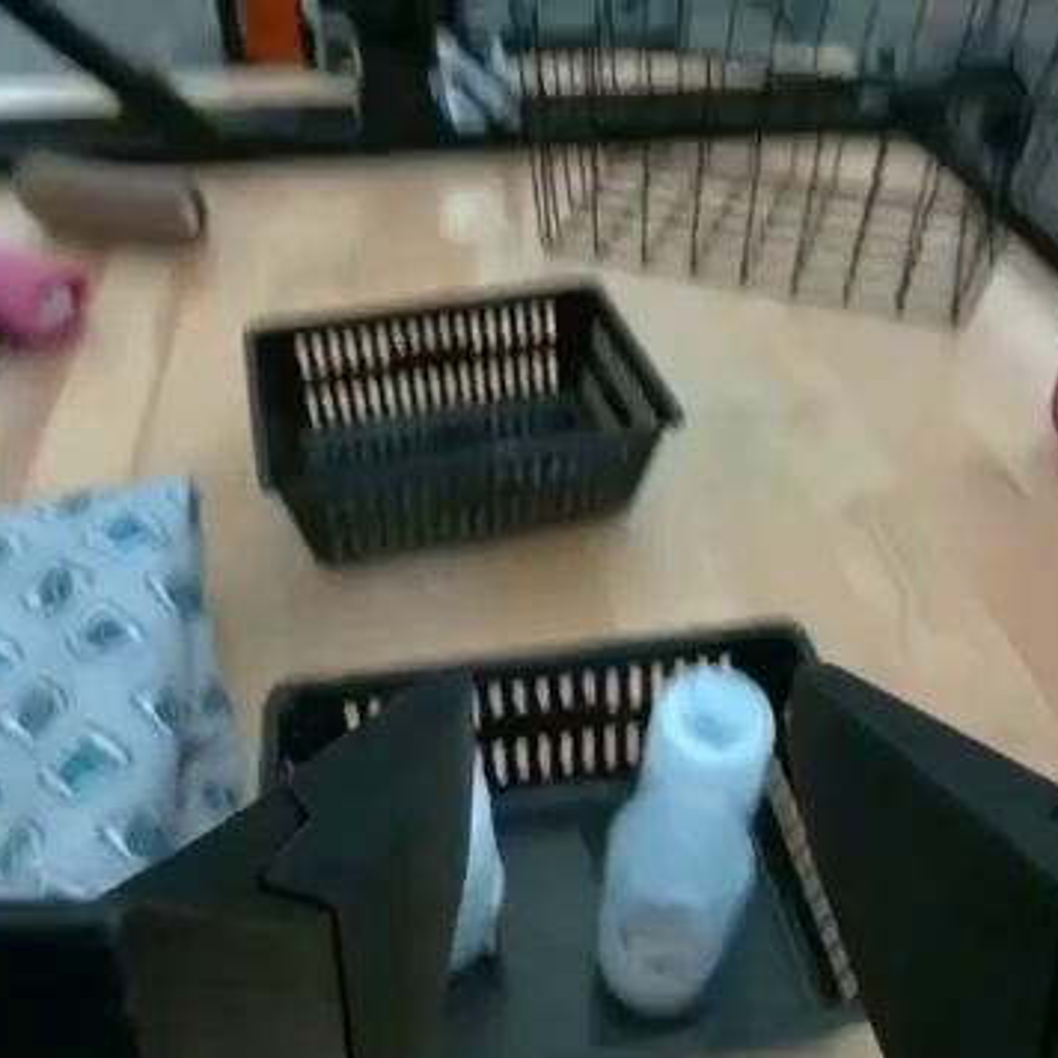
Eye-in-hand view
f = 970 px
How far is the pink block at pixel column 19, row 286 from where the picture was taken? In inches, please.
18.8 inches.
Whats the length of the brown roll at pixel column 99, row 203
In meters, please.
0.115 meters.
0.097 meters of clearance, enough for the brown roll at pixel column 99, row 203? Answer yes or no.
Yes.
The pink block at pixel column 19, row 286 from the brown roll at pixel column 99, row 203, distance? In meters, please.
0.107 meters.
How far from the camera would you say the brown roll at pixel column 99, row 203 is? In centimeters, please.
55.8 centimeters.
